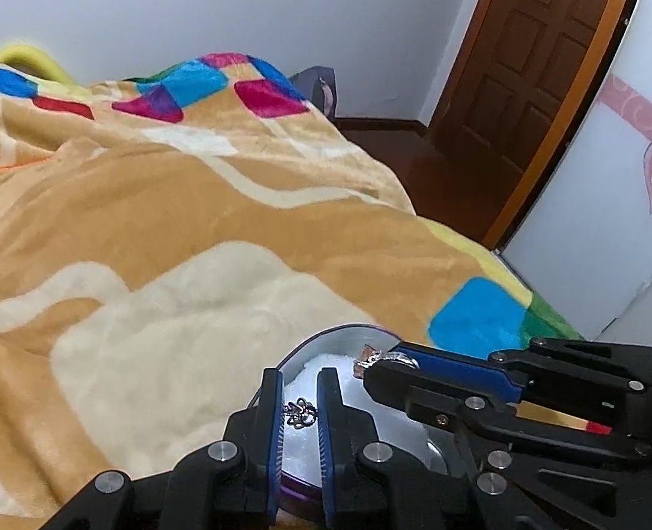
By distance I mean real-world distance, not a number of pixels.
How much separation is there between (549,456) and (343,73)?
5.826 ft

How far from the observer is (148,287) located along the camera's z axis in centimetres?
19.6

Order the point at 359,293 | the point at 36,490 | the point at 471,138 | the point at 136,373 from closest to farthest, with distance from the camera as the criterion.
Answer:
1. the point at 36,490
2. the point at 136,373
3. the point at 359,293
4. the point at 471,138

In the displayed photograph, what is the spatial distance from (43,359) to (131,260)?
3.15 inches

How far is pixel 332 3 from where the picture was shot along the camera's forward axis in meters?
1.263

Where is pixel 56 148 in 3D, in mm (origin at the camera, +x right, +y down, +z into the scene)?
(-308, -142, 329)

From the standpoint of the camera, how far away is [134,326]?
0.181 meters

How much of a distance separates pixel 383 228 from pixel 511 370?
0.186 metres

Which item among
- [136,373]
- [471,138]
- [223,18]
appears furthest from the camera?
[471,138]

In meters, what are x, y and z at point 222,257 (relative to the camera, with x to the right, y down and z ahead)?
(-0.065, -0.005, 0.225)

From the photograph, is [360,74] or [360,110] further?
[360,110]

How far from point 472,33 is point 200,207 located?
2010 millimetres

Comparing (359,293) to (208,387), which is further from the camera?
(359,293)

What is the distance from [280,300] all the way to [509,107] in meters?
1.837

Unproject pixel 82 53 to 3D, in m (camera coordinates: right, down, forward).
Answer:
(-0.791, -0.726, 0.886)

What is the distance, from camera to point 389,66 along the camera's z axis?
167.6 centimetres

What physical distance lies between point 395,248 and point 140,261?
18.3 centimetres

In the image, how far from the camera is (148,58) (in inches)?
41.33

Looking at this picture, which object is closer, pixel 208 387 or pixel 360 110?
pixel 208 387

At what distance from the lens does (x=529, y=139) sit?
1527mm

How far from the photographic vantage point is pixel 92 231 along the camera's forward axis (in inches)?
7.76

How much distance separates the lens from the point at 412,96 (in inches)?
75.76

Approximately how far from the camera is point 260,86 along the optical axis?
0.590 m
